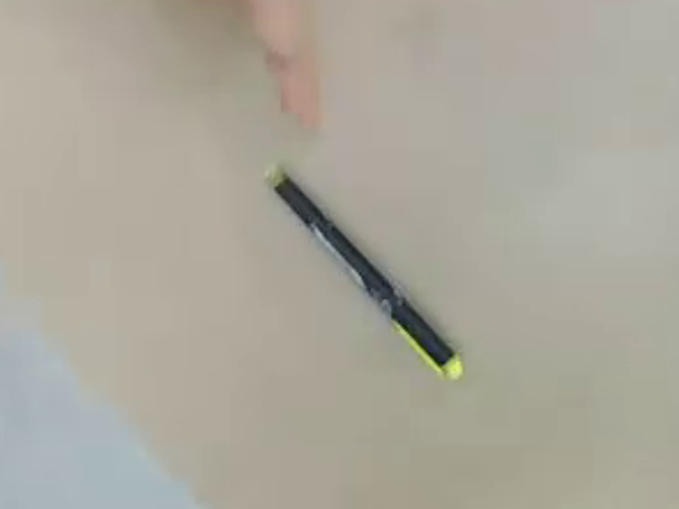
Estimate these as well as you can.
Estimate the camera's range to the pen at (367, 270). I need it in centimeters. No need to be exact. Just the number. 40
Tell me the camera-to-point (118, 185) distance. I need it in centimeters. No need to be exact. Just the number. 43
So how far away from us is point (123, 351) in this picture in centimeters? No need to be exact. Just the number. 44
